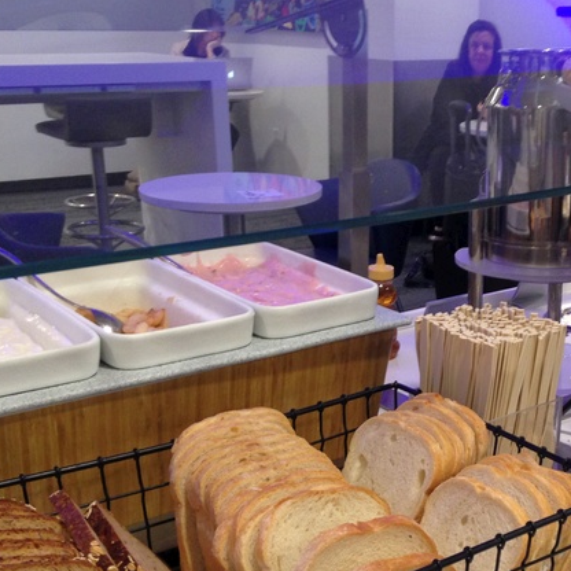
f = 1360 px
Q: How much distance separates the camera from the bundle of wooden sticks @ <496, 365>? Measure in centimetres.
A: I'd estimate 141.4cm.
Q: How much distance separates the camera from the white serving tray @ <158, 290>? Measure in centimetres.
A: I'd estimate 150.9cm.
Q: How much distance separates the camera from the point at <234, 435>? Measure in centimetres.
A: I'd estimate 132.1cm.
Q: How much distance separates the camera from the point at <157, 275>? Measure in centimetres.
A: I'd estimate 152.2cm.
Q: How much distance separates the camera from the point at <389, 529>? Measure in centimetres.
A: I'd estimate 118.0cm.
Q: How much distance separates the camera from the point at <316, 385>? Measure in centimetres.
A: I'd estimate 148.2cm.
